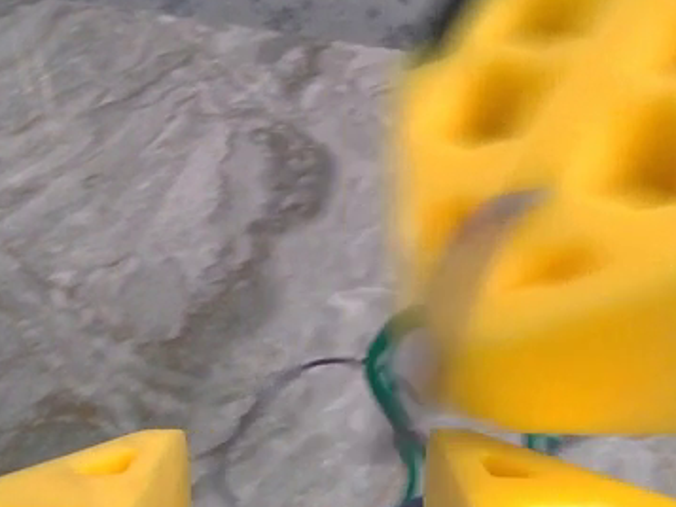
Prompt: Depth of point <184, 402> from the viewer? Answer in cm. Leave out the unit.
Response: 36.3

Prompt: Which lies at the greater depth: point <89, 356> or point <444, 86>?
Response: point <89, 356>

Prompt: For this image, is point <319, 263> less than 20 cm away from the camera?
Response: no

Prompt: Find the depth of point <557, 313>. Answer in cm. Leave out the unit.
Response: 6.7

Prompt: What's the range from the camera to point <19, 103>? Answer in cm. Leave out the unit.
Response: 54.7

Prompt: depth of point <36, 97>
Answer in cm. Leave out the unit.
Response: 55.1

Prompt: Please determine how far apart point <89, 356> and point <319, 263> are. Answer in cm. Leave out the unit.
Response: 13.6

